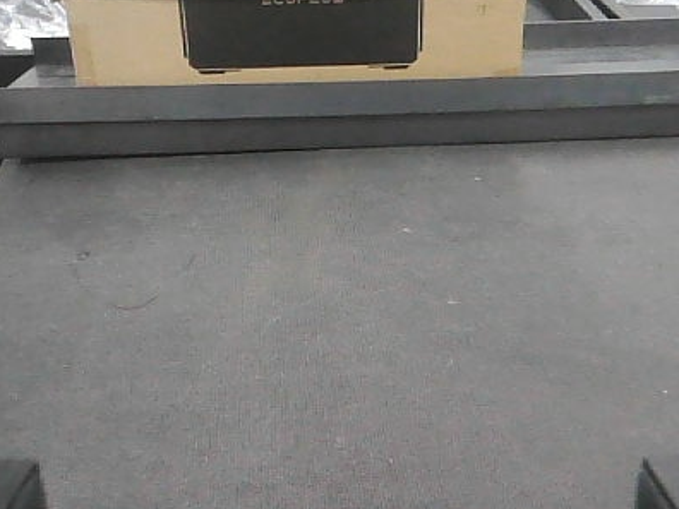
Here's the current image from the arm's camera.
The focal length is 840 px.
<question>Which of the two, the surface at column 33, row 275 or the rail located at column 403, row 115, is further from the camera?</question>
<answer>The rail located at column 403, row 115 is farther.</answer>
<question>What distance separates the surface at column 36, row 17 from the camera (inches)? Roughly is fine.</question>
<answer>It's 54 in away.</answer>
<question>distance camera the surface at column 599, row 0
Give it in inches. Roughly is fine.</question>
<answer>Looks like 59 in.</answer>
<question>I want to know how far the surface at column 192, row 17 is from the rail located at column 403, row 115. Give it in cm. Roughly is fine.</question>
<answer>I get 24 cm.</answer>
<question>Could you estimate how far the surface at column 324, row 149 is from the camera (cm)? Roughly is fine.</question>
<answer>That's 91 cm.</answer>
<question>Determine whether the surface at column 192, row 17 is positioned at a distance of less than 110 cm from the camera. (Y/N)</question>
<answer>Y</answer>
